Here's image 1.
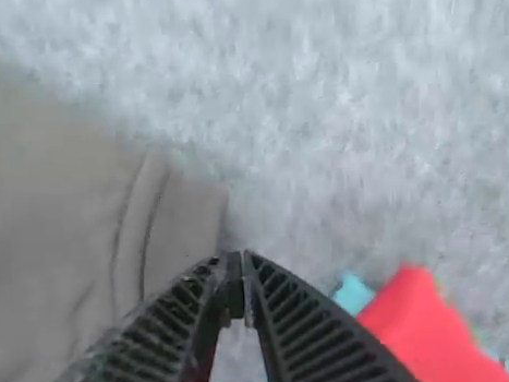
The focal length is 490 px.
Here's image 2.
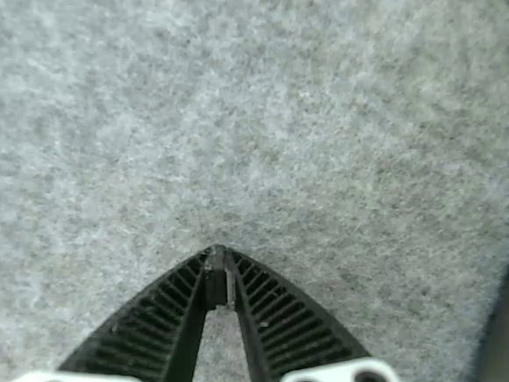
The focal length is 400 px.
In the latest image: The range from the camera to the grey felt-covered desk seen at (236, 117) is 11.2 centimeters.
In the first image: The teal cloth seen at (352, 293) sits 16.7 centimeters from the camera.
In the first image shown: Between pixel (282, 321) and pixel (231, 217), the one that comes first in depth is pixel (282, 321).
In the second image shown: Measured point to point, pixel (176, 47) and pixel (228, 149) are 3.0 centimeters apart.
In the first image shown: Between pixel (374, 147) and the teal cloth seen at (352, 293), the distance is 5.2 centimeters.
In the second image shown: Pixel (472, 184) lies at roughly 11.9 centimeters from the camera.
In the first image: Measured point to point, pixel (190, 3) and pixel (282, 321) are 10.5 centimeters apart.
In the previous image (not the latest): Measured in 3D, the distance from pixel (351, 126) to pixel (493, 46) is 5.9 centimeters.
